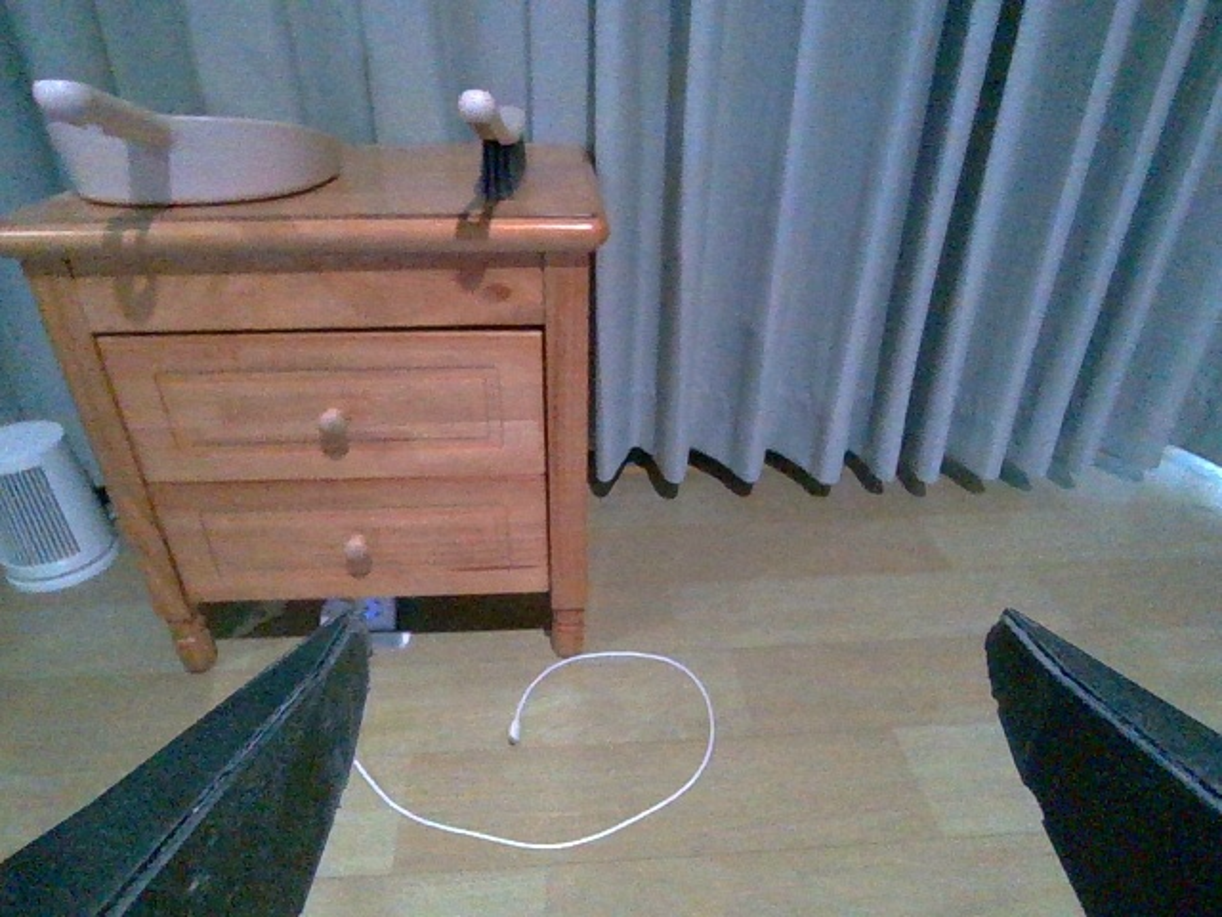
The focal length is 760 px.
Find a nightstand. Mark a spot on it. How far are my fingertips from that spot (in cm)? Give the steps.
Where the fingertips would meet: at (670, 637), depth ≈ 10.0 cm
Nightstand: at (325, 421), depth ≈ 68.7 cm
Ahead = object depth − fingertip depth = 68.7 − 10.0 = 58.7 cm
Right of the fingertips ≈ -26.6 cm
Down from the fingertips ≈ -6.4 cm
Straight-line distance = √(ahead² + right² + down²) = √(58.7² + (-26.6)² + (-6.4)²) = 64.8 cm
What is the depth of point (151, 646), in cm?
89.6
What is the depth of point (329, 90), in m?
0.859
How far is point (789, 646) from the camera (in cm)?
92.3
